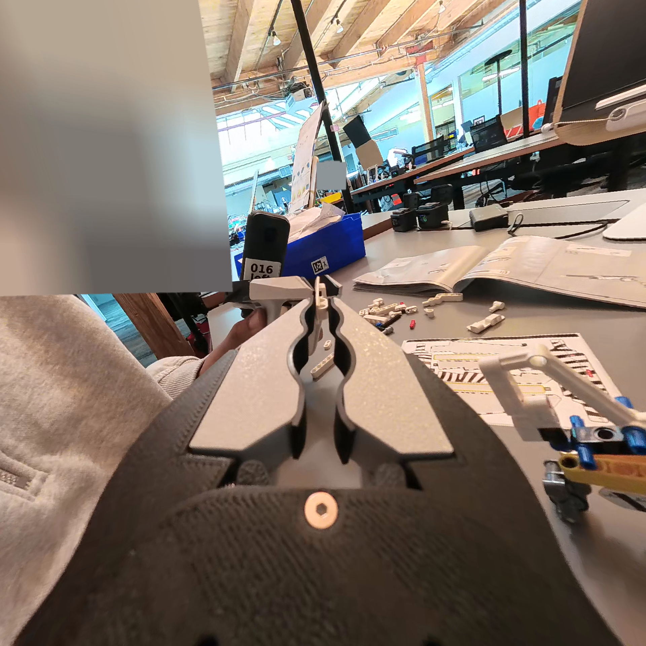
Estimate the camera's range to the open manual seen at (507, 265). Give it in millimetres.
314 mm
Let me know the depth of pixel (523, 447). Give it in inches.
6.5 in
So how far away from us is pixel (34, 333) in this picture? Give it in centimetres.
19.9 cm
